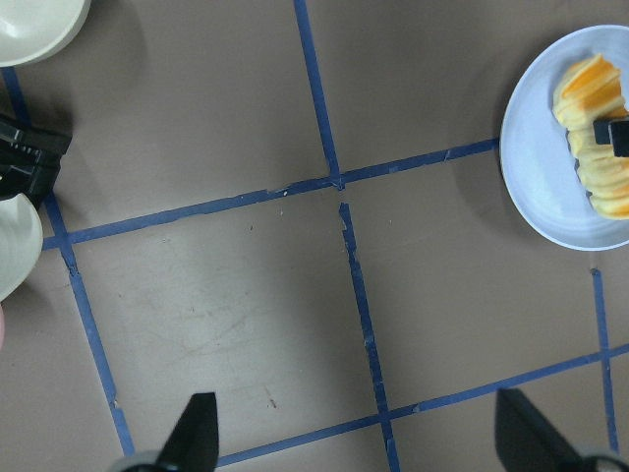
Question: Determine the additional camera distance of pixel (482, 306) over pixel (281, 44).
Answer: 0.066 m

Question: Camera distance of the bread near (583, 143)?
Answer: 0.410 m

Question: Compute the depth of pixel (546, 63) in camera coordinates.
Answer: 0.407 m

